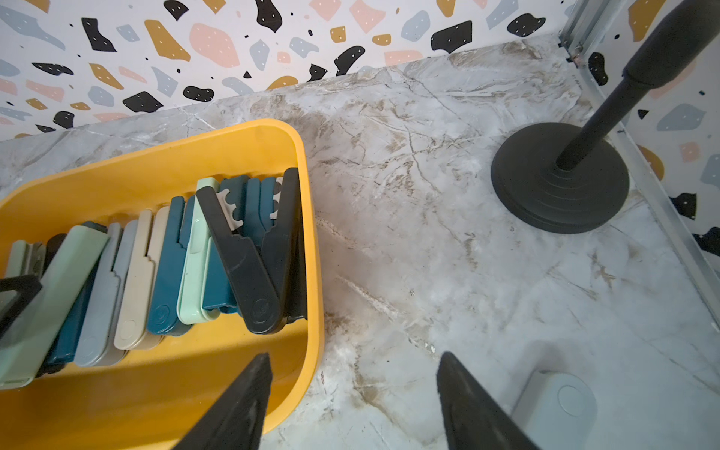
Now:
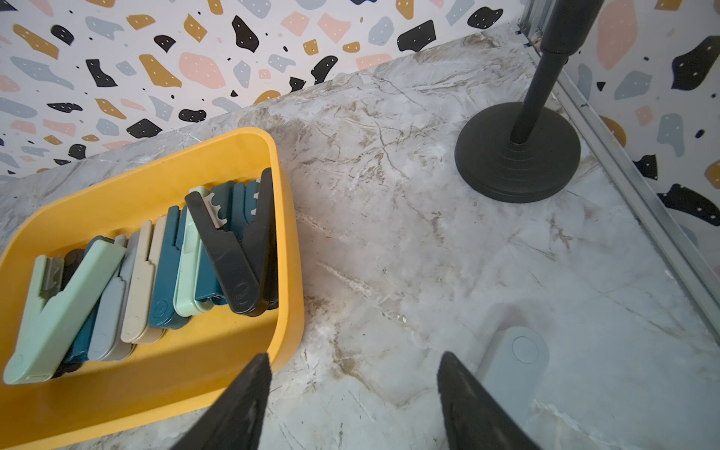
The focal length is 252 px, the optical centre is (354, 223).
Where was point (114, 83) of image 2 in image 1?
[112, 48]
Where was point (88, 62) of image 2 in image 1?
[84, 20]
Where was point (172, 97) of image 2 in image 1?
[178, 71]
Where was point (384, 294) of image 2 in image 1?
[411, 318]
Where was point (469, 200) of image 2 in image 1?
[506, 223]
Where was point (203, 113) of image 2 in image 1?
[210, 92]
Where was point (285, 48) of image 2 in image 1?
[310, 32]
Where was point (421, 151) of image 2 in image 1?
[454, 164]
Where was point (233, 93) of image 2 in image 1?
[246, 75]
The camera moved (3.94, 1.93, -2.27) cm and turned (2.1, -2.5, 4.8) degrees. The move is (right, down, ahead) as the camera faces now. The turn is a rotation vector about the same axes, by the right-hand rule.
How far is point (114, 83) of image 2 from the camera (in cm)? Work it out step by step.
Same point in image 1: (112, 48)
Lens distortion: small, but non-square pixels can throw off triangulation
Estimated depth ≈ 39.4 cm
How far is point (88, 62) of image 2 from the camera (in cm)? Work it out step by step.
Same point in image 1: (84, 20)
Lens distortion: small, but non-square pixels can throw off triangulation
Estimated depth ≈ 36.5 cm
